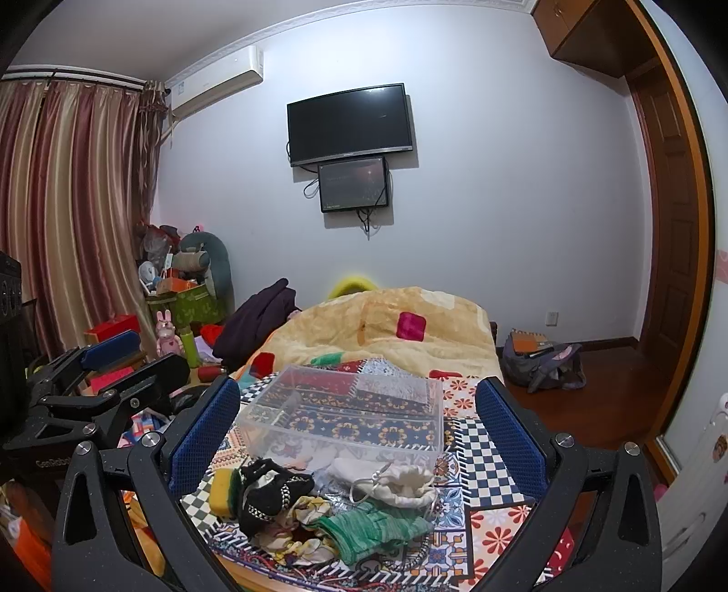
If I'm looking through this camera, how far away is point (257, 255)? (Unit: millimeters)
1818 millimeters
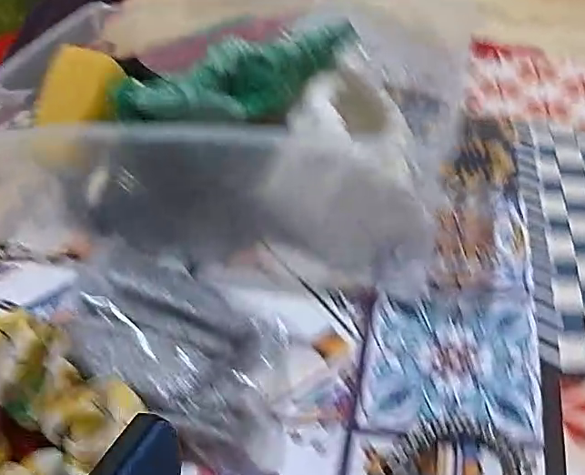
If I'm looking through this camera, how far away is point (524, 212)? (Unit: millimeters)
253 millimeters
